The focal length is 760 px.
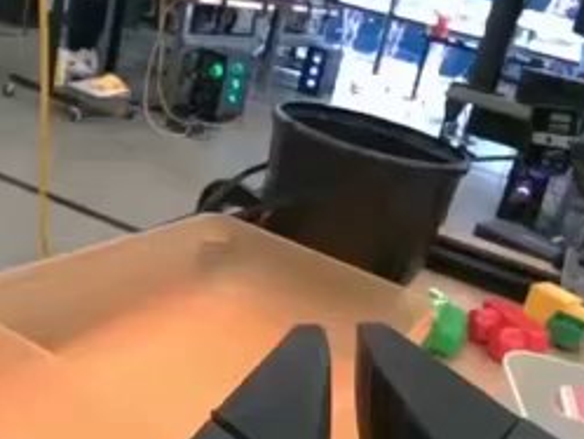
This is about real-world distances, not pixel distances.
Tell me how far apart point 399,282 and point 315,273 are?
12.8 cm

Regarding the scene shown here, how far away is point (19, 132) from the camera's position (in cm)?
373.8

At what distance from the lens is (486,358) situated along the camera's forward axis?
23.73 inches

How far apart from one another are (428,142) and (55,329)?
15.86 inches

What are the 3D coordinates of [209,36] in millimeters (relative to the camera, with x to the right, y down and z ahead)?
(-528, -1173, 4853)

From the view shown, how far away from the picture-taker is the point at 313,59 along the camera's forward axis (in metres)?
5.023

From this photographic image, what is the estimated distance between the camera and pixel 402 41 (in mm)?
4903

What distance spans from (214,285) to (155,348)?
10.0 cm

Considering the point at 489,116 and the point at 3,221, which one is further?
the point at 3,221

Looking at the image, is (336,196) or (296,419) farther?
(336,196)

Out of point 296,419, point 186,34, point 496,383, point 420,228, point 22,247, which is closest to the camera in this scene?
point 296,419

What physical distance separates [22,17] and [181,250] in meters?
5.111

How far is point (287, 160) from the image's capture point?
62.1cm

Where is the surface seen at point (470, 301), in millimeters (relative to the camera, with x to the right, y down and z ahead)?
(167, 77, 721)

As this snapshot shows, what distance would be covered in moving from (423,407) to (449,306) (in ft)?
1.788

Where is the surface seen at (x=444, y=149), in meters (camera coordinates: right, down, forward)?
(0.139, -0.065, 0.702)

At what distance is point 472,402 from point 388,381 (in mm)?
11

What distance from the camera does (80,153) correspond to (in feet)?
12.064

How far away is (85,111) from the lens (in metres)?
4.397

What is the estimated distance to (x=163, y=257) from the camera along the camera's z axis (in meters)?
0.534

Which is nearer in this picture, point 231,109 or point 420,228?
point 420,228

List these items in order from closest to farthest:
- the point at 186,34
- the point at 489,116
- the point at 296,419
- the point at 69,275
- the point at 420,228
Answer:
the point at 296,419
the point at 69,275
the point at 420,228
the point at 489,116
the point at 186,34

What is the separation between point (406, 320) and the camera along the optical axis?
1.699ft
